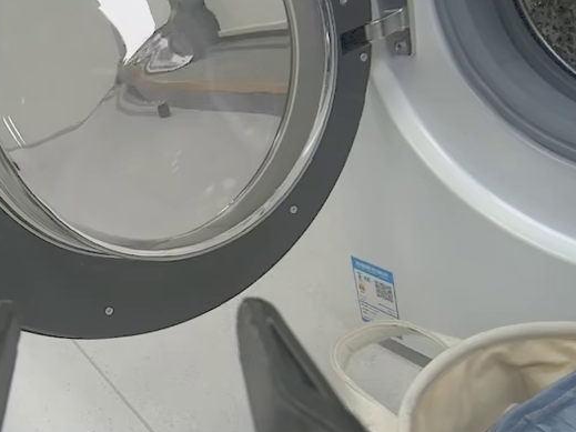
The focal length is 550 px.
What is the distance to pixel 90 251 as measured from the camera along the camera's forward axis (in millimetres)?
457

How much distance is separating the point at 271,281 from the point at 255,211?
0.553 meters

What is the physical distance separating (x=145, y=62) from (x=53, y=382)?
641 millimetres

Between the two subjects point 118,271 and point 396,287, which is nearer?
point 118,271

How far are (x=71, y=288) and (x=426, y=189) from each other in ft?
1.248

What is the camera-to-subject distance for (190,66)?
46.4 centimetres

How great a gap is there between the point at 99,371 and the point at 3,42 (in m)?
0.640

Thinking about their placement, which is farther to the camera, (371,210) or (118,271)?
(371,210)

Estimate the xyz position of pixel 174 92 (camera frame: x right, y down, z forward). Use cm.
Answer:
(-9.6, -10.6, 46.4)

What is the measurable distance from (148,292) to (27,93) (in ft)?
0.703

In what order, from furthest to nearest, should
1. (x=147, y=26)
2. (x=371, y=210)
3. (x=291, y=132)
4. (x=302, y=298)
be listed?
1. (x=302, y=298)
2. (x=371, y=210)
3. (x=291, y=132)
4. (x=147, y=26)

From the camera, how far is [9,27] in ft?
1.217

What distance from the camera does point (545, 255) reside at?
1.852 feet

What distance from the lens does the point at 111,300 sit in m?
0.484

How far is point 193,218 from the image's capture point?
1.665 feet

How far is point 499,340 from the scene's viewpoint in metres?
0.524

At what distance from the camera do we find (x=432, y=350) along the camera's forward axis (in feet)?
2.478

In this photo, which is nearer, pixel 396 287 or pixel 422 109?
pixel 422 109

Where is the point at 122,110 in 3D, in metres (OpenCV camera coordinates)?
(-0.136, -0.089, 0.444)

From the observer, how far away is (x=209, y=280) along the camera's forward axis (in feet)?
1.774

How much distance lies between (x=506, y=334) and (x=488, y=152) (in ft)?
0.556

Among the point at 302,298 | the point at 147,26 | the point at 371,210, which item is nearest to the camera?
the point at 147,26

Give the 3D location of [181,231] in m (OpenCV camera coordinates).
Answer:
(-0.098, 0.014, 0.504)
